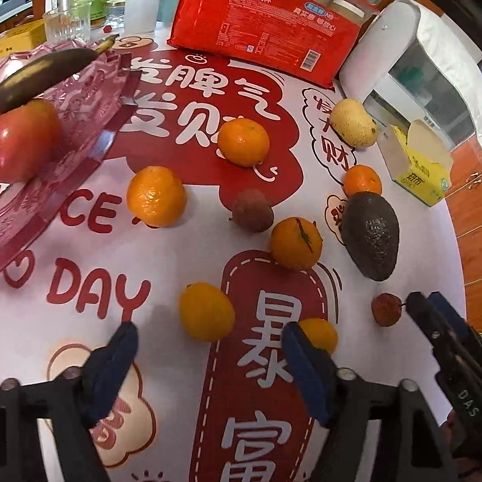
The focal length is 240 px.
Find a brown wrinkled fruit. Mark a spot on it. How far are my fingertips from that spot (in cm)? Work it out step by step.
Where the fingertips would meet: pixel (207, 326), depth ≈ 13.1 cm
Brown wrinkled fruit: pixel (253, 213), depth ≈ 16.0 cm
Forward = object depth - fingertip depth = 16.0 - 13.1 = 2.9 cm
Right of the fingertips ≈ 3.2 cm
Down from the fingertips ≈ -7.0 cm
Straight-line distance = √(forward² + right² + down²) = √(2.9² + 3.2² + (-7.0)²) = 8.2 cm
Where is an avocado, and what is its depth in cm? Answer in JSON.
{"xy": [369, 230], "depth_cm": 16.4}
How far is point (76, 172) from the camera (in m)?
0.09
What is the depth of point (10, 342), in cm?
11.8
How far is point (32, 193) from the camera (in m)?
0.15
